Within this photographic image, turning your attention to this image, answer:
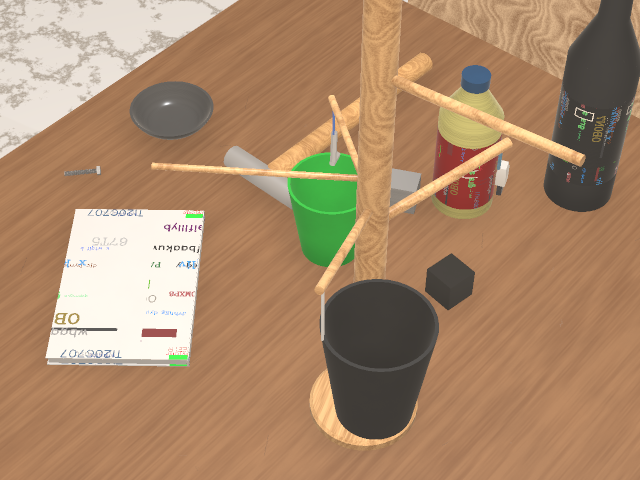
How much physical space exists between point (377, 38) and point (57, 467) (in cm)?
53.7

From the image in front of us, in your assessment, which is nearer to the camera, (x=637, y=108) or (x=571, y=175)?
(x=571, y=175)

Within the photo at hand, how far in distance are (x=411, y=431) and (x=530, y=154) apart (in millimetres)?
414

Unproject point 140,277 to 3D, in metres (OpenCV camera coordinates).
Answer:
(-0.186, 0.039, 1.318)

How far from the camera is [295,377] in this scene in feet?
4.08

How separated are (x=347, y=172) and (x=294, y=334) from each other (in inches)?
7.21

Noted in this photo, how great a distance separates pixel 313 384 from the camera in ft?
4.02

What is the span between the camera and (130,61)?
3.07 m

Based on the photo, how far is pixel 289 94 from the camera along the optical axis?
1535 millimetres

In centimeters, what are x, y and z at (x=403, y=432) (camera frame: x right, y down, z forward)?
(7.8, 18.0, 118.8)

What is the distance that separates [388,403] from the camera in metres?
0.98

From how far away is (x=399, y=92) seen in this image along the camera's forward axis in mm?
1523

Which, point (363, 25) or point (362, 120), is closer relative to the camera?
point (363, 25)

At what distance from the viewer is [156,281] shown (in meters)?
1.31

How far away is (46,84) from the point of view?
3012 mm

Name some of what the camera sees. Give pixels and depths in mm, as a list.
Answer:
- book (128, 289): 1307 mm
- bottle (465, 145): 1314 mm

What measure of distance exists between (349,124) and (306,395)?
0.38 m
